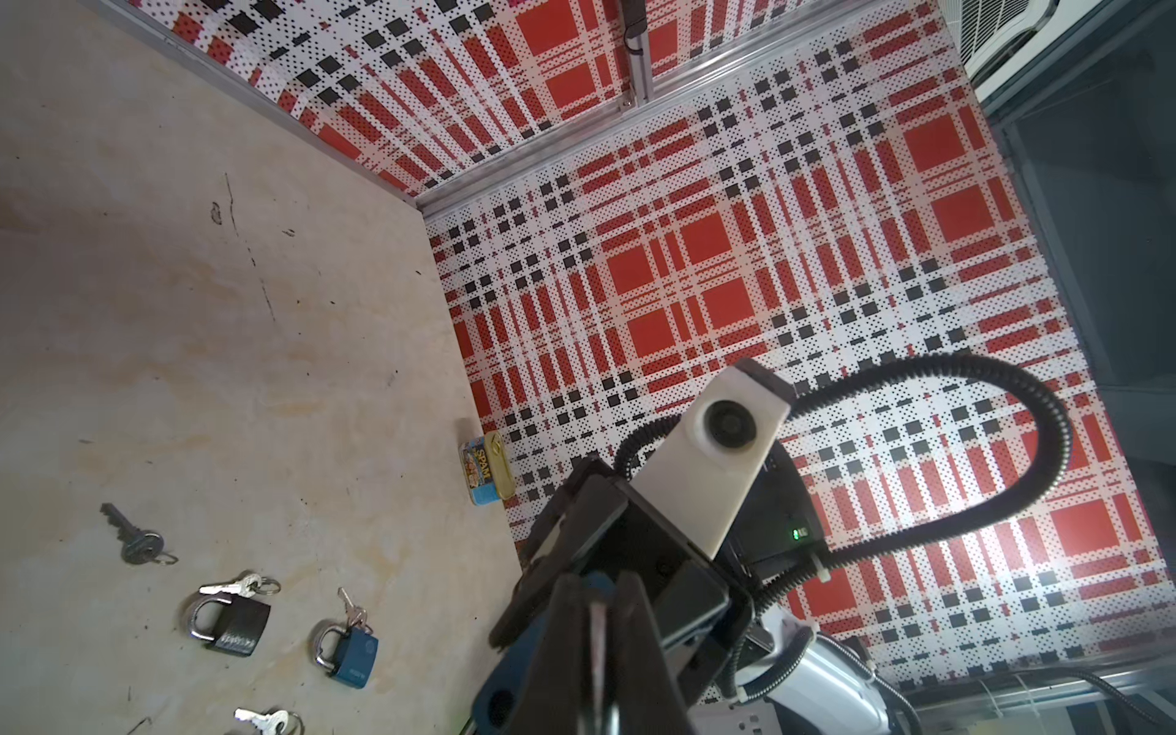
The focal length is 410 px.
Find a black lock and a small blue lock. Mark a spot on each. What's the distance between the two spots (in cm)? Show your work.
Black lock: at (239, 626), depth ≈ 29.5 cm
Small blue lock: at (357, 647), depth ≈ 37.2 cm
Gap in the image plane ≈ 7.5 cm
Depth gap = 37.2 - 29.5 = 7.7 cm
Total distance = sqrt(gap in the image plane^2 + depth gap^2) = sqrt(7.5^2 + 7.7^2) = 10.7 cm
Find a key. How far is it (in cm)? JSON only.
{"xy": [141, 542], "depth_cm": 26.8}
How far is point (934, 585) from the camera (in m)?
0.655
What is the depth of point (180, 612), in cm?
27.7
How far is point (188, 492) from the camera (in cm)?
30.1
